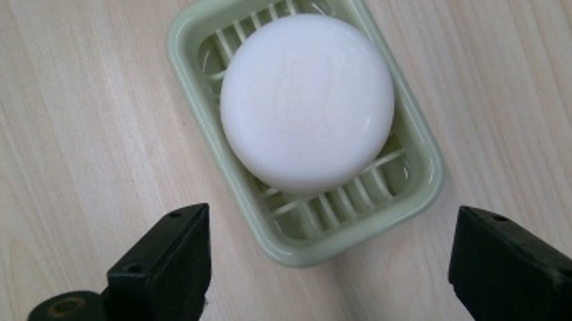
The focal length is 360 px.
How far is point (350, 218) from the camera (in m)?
0.158
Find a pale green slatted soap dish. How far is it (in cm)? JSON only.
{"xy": [421, 178], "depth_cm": 15.0}
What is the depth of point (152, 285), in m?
0.065
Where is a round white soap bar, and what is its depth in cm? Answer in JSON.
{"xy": [308, 102], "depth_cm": 12.7}
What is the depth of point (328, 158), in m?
0.127
